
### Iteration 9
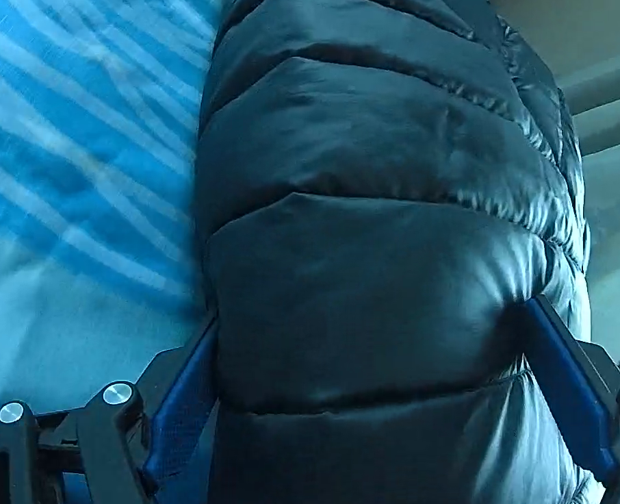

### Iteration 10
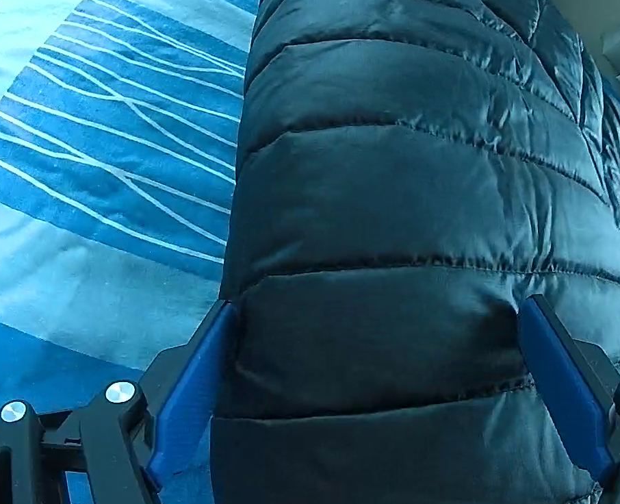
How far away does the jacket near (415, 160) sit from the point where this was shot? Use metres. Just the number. 0.117
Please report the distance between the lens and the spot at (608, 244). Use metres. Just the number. 0.132
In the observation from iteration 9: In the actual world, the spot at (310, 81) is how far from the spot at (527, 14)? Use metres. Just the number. 1.604
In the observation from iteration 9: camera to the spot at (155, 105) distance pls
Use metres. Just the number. 0.135
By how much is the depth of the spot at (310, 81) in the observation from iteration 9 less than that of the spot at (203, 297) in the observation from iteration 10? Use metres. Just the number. 0.037
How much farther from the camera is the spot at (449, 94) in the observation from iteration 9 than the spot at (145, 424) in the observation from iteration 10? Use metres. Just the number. 0.047
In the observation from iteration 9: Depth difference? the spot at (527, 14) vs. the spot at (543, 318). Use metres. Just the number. 1.136
